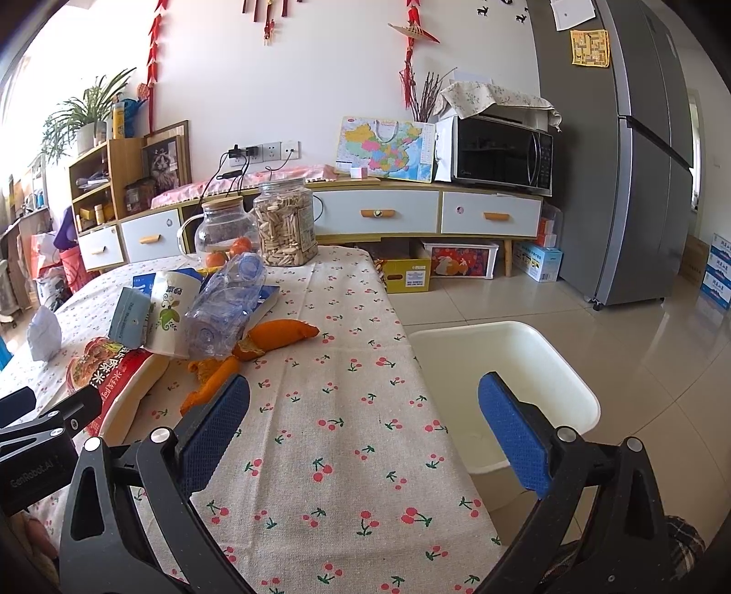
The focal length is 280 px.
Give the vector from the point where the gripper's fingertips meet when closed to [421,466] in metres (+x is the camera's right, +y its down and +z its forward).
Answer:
(0.037, 0.077, 0.035)

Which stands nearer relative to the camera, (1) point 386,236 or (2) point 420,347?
(2) point 420,347

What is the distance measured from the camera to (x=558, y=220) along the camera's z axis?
1.078 meters

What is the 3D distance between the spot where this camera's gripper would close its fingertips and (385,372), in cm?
13.0

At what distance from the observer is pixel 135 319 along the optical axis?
0.191 meters

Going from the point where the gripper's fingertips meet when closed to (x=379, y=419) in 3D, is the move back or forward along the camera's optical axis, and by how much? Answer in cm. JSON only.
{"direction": "forward", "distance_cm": 7.5}

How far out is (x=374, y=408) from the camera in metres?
0.215

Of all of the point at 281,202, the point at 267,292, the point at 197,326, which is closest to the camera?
the point at 197,326

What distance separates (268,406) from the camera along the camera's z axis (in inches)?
8.17

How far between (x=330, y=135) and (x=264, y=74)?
0.464 metres

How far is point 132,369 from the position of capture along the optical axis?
178mm

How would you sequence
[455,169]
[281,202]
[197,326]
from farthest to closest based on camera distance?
[455,169], [281,202], [197,326]

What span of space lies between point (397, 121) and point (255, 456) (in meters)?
1.276

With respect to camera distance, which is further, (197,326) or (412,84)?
(412,84)

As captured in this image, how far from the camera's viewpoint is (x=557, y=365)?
317 mm

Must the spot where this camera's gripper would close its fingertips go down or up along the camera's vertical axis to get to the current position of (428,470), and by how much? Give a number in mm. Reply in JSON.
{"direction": "down", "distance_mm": 79}

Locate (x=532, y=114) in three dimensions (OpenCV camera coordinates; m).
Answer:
(0.679, -0.749, 0.814)

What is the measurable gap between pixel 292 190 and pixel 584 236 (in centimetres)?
119.5

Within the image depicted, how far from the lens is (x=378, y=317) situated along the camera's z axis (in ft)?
1.117

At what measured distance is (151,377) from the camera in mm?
199

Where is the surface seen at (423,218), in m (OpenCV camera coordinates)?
(0.221, -0.307, 1.033)

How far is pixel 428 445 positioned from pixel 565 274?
1.320 m

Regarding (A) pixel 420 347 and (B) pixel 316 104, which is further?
(B) pixel 316 104

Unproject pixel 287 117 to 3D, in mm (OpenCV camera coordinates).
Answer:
(-356, -819, 1052)

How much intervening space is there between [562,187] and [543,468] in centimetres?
142.0

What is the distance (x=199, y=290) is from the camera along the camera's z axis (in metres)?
0.253

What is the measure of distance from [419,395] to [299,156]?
1.218m
